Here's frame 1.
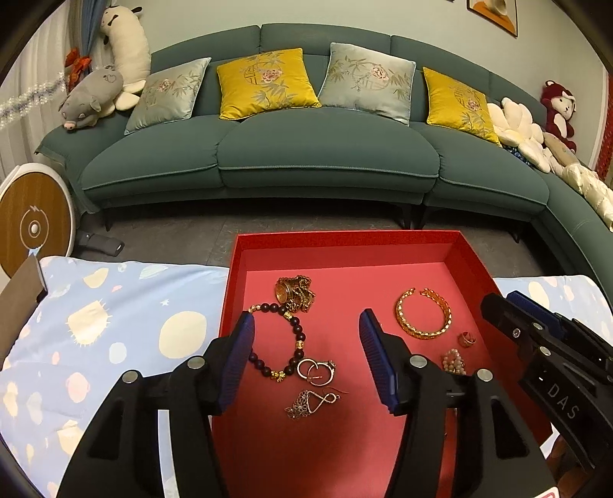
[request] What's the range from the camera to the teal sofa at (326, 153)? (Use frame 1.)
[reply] 62.8 cm
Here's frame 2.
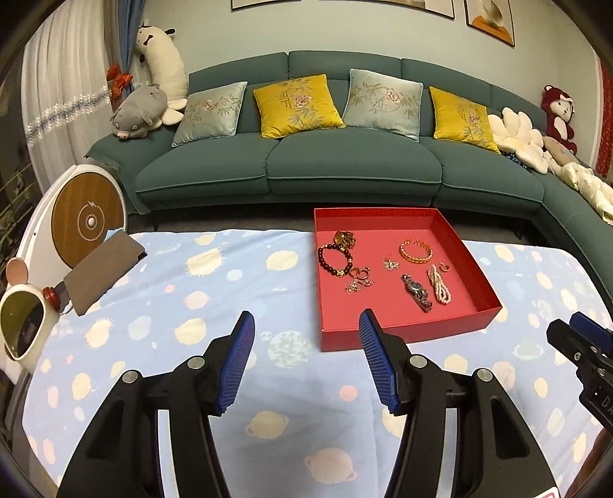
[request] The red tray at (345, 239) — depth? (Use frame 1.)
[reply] 22.3 cm
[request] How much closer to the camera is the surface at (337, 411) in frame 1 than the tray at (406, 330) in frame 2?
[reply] 8.4 cm
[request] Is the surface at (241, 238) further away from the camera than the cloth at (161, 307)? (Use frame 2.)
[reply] yep
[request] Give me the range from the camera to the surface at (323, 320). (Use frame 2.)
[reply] 29.4 cm
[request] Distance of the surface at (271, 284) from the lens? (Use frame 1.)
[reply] 22.9 cm
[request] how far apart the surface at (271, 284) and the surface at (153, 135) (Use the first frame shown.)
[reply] 89.1 cm
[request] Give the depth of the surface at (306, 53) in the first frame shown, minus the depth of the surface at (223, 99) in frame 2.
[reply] -16.8 cm
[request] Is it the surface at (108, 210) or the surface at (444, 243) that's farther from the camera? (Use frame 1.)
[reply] the surface at (108, 210)
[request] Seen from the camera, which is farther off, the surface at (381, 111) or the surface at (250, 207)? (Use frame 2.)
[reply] the surface at (250, 207)
